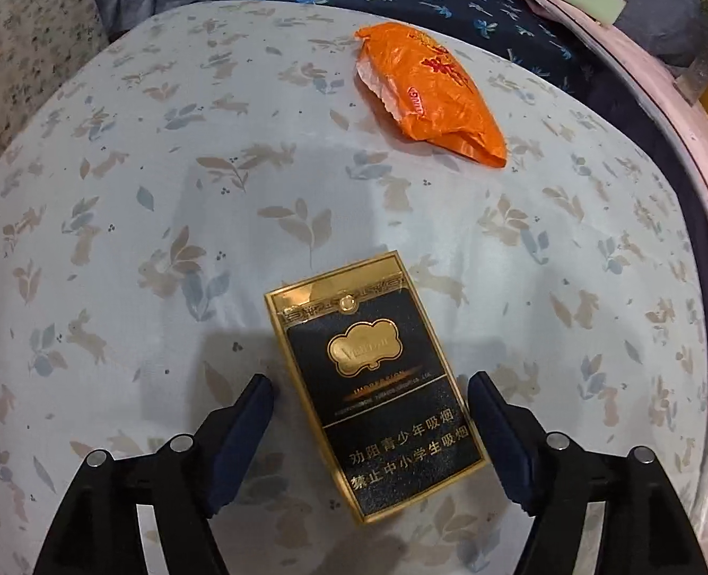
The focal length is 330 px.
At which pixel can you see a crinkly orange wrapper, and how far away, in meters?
(434,91), 0.154 meters

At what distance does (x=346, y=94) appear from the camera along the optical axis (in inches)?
7.19

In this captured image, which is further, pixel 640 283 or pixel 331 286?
pixel 640 283

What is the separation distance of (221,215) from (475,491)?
0.539ft

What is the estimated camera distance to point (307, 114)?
17.1 centimetres

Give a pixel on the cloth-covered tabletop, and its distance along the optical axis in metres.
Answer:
[156,211], 0.136 metres

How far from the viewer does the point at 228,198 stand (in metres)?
0.143

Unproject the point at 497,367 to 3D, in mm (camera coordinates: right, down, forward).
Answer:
(62, 35, 129)

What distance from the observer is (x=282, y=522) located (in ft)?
0.321

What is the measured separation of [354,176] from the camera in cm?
15.6

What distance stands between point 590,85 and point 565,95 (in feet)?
1.362

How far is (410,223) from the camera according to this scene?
15.0cm

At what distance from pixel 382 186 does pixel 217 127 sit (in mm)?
103

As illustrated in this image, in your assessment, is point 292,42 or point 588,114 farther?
point 588,114

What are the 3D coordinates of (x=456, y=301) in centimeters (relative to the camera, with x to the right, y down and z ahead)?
(4.5, 0.6, 13.8)

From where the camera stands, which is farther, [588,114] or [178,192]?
[588,114]

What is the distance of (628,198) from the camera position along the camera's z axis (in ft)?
0.624

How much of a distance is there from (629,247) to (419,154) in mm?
165

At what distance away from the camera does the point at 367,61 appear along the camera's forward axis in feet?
0.567
